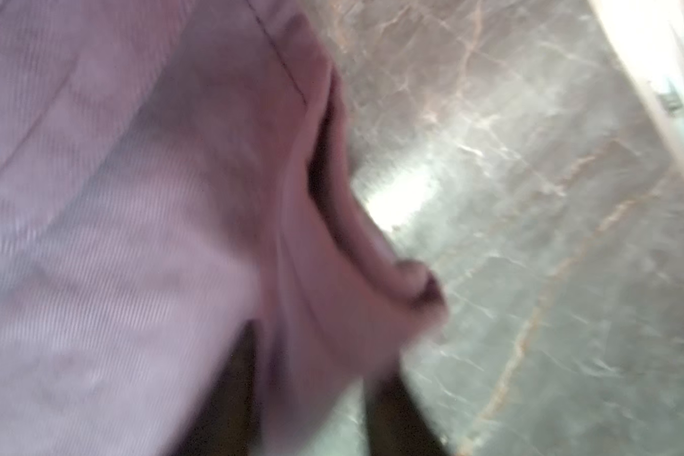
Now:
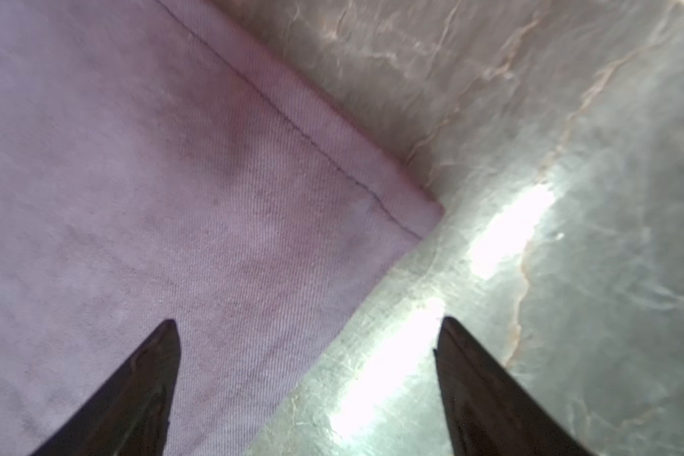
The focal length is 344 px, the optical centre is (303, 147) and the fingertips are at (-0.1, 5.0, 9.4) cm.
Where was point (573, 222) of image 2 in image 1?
[565, 312]
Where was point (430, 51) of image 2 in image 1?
[511, 157]
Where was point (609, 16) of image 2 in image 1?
[637, 167]
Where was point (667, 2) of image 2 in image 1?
[671, 166]
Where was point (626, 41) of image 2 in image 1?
[640, 188]
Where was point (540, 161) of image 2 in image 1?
[560, 265]
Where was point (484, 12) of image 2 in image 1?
[561, 137]
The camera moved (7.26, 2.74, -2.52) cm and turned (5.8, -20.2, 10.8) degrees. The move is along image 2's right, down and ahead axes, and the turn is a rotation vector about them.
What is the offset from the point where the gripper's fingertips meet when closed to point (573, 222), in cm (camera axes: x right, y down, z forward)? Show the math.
Match in image 1: (565, 312)
Lens distortion: small
Corrected for the turn = (565, 312) rotated by (-5.8, 20.2, -10.8) degrees = (935, 360)
Disparity in x = 935 - 573 = 362 px
Pixels from centre = 935 - 303 = 632 px
Depth = (focal length × move right - pixels from centre × move ahead) / disparity = (344 × 7.26 - 632 × (-2.52)) / 362 = (2497.44 - (-1592.64)) / 362 = 4090.08 / 362 = 11.3 cm
Right of the camera ≈ 8.9 cm
Down from the camera ≈ 2.3 cm
Offset = (right, down, depth) - fingertips = (8.9, 2.3, 11.3) - (-0.1, 5.0, 9.4) = (9.0, -2.7, 1.9) cm
Between the fingers? no
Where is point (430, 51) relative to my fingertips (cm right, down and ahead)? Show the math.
Match in image 1: (511, 157)
Lens distortion: small
Corrected for the turn = (511, 157) rotated by (-5.8, 20.2, -10.8) degrees = (735, 134)
Disparity in x = 735 - 430 = 305 px
Pixels from centre = 735 - 303 = 432 px
Depth = (focal length × move right - pixels from centre × move ahead) / disparity = (344 × 7.26 - 432 × (-2.52)) / 305 = (2497.44 - (-1088.64)) / 305 = 3586.08 / 305 = 11.8 cm
Right of the camera ≈ 4.3 cm
Down from the camera ≈ -3.1 cm
Offset = (right, down, depth) - fingertips = (4.3, -3.1, 11.8) - (-0.1, 5.0, 9.4) = (4.4, -8.1, 2.4) cm
Between the fingers? no
